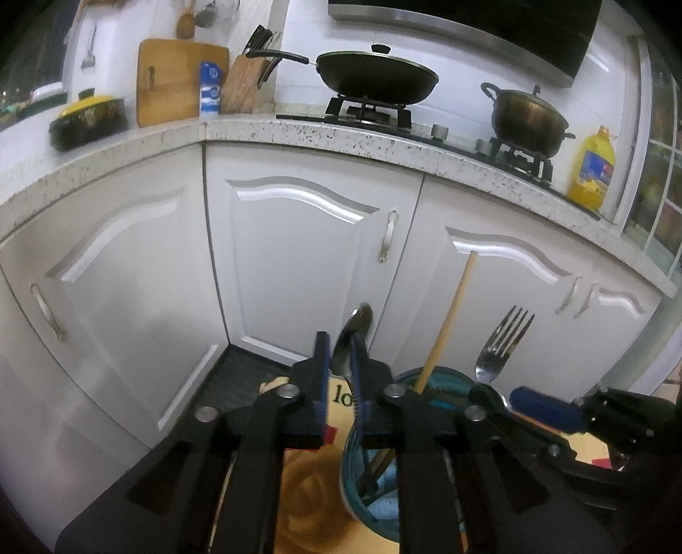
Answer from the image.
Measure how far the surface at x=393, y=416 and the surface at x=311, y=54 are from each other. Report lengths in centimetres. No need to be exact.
112
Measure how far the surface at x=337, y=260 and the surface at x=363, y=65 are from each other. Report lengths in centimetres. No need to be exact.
45
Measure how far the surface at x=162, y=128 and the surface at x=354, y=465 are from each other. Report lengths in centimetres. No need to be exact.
57
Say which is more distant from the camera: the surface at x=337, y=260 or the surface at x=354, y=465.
surface at x=337, y=260
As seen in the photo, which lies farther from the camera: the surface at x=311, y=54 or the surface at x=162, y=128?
surface at x=311, y=54
